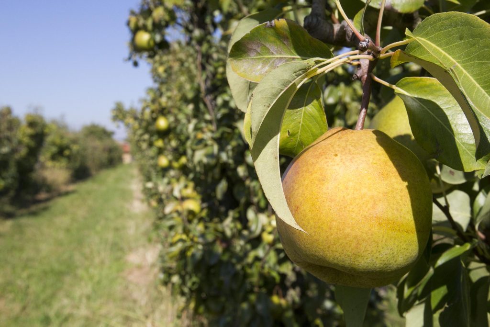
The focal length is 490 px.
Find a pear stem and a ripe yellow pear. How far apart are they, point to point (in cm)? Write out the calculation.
Pear stem: at (365, 90), depth ≈ 26.1 cm
Ripe yellow pear: at (356, 208), depth ≈ 24.1 cm
Offset in the image plane ≈ 6.2 cm
Depth offset = 26.1 - 24.1 = 2.0 cm
Total distance = √(offset in the image plane² + depth offset²) = √(6.2² + 2.0²) = 6.5 cm
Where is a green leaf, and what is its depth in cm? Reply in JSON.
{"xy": [271, 129], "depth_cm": 23.4}
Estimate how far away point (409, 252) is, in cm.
24.9
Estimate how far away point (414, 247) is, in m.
0.249
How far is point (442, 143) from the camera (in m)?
0.252
